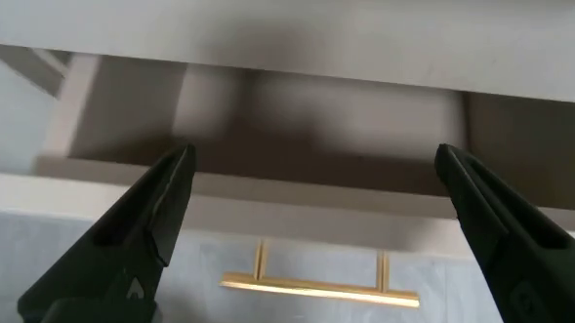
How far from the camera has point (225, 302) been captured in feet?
1.961

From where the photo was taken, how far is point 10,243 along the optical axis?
0.649m

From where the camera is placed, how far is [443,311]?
599 mm

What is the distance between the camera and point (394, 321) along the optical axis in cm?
59.2

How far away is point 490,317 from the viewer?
1.966ft

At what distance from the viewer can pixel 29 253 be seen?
0.642m

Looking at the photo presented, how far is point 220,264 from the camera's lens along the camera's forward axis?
0.621 meters

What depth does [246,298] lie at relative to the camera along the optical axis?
0.602m
